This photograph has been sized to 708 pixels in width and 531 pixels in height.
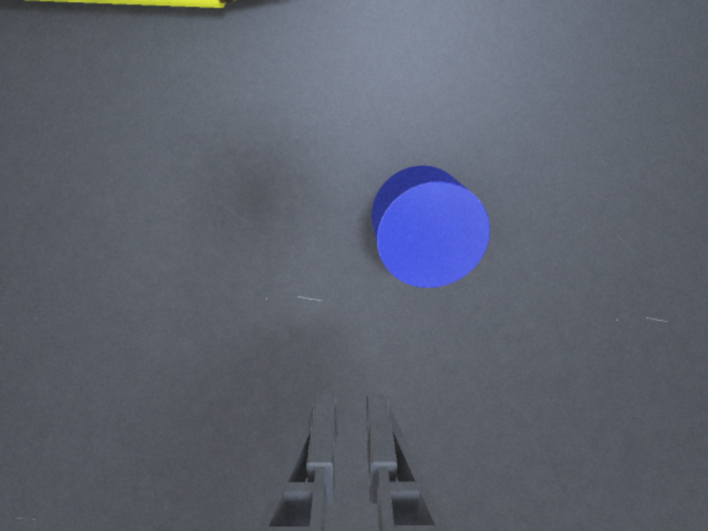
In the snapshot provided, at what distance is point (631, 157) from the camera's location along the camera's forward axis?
170 mm

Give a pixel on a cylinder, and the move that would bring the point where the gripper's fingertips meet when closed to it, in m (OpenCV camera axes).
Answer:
(428, 227), offset (0.029, -0.057, 0.035)

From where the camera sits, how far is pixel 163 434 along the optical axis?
0.233m

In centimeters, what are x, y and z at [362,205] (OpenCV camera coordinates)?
(0.4, -2.7, 17.6)

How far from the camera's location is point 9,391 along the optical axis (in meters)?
0.216

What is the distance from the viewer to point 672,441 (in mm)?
246

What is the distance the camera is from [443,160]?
169 millimetres

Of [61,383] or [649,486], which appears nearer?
[61,383]

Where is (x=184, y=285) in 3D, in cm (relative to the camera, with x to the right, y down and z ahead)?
(-8.4, 1.0, 19.1)

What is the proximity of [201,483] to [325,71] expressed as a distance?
256 millimetres

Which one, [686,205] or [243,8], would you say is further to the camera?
[686,205]

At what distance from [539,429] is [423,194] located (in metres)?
0.184

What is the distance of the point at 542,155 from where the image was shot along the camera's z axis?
0.553ft

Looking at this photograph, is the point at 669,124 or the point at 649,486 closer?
the point at 669,124

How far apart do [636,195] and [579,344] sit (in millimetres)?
83

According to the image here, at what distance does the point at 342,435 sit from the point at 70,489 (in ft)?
0.600

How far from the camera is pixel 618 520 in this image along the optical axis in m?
0.279

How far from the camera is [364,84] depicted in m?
0.155
